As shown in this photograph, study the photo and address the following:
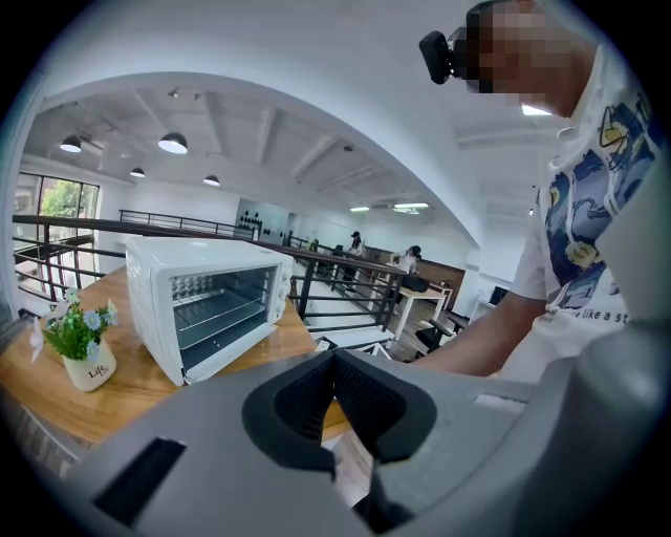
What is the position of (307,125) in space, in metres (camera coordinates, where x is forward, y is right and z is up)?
(2.643, -0.589, 3.040)

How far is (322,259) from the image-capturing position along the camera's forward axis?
142.1 centimetres

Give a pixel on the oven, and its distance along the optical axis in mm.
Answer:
(204, 298), 455 mm

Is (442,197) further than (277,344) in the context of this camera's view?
Yes

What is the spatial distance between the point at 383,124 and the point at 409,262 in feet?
8.163

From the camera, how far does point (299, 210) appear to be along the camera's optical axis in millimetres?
5685

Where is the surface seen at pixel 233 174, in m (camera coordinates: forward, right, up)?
(4.320, -3.440, 3.176)

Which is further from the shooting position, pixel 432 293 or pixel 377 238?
pixel 377 238

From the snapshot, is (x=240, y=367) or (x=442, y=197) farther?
(x=442, y=197)

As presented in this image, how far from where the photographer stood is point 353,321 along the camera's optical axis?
6.942ft

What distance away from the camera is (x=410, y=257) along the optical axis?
120.84 inches

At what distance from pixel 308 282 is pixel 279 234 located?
208.54 inches

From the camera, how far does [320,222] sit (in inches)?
231.45

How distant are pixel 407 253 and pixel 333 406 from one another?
3.247 meters

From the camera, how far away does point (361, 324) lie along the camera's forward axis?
6.732 ft

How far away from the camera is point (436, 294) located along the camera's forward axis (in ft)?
8.480

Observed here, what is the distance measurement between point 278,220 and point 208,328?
20.895 feet

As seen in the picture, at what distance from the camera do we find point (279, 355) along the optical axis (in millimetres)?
453
